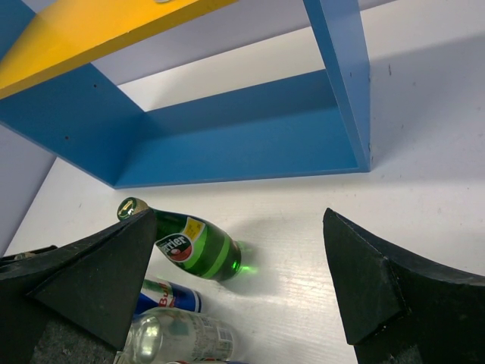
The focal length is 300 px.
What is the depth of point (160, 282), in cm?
35.7
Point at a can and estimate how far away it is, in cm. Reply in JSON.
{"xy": [159, 293], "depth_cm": 34.1}
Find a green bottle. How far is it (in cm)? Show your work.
Pixel: (195, 246)
Edge pixels: (168, 258), (189, 216)
Apparent size = √((189 − 168)² + (258 − 216)²) = 47 px
Actual size ≈ 5.2 cm
Distance = focal length × actual size ÷ apparent size = 300 × 5.2 ÷ 47 = 33.2 cm
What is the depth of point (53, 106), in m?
0.517
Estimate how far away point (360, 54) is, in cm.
37.5
